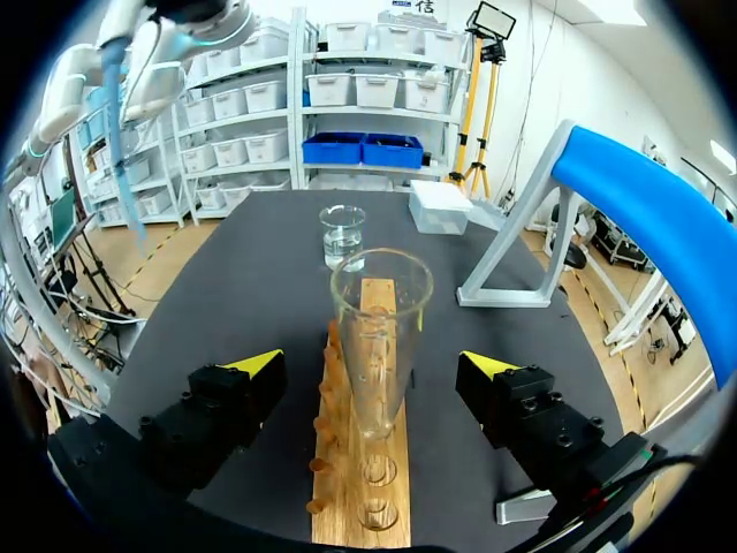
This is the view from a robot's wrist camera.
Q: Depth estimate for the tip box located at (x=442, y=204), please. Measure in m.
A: I'd estimate 0.433 m.
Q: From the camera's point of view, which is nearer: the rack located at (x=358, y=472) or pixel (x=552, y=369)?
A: The rack located at (x=358, y=472) is in front.
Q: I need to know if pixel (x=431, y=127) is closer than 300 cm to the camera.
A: Yes.
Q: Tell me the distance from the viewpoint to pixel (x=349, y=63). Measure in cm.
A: The camera is 145.2 cm from pixel (x=349, y=63).
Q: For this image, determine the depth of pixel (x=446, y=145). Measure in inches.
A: It's about 73.2 in away.
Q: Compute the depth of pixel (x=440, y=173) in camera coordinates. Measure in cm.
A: 164.8 cm.
